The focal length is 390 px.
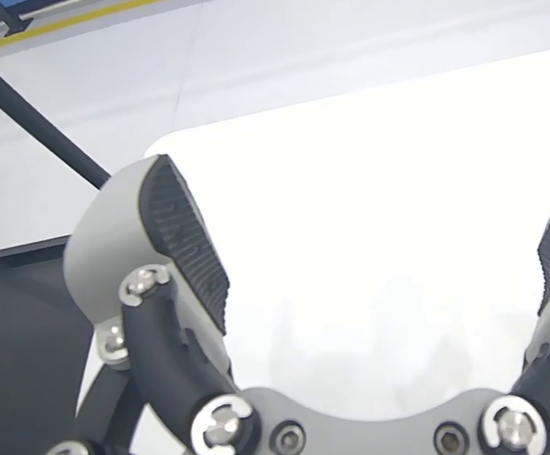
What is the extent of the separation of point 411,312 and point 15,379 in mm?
629

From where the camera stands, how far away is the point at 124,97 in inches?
66.01

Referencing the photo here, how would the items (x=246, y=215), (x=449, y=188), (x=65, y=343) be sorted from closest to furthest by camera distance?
(x=449, y=188) → (x=246, y=215) → (x=65, y=343)

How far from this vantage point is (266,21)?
1.66m

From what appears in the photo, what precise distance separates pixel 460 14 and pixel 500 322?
4.901 ft

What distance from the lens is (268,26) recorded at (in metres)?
1.63

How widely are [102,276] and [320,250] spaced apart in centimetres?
20.1

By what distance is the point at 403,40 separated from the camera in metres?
1.32

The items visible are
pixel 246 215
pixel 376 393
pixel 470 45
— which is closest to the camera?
pixel 376 393

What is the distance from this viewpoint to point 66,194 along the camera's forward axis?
1.45m

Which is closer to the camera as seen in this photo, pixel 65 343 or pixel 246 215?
pixel 246 215

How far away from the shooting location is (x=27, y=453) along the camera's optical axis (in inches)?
23.46

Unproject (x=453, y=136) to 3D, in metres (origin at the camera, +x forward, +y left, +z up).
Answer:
(0.298, -0.147, 0.075)

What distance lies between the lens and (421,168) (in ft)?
0.97

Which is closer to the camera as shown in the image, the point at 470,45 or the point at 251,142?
the point at 251,142

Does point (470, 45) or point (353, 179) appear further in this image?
point (470, 45)

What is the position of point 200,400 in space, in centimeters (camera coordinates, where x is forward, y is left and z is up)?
(7.8, 1.3, -3.0)

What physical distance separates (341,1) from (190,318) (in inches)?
70.77

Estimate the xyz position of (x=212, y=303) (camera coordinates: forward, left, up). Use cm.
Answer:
(11.9, 1.7, -2.1)

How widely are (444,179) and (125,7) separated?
234.8 centimetres

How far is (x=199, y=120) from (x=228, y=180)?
3.809ft

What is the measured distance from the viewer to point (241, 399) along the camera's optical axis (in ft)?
0.24

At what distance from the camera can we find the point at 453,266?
25.1cm
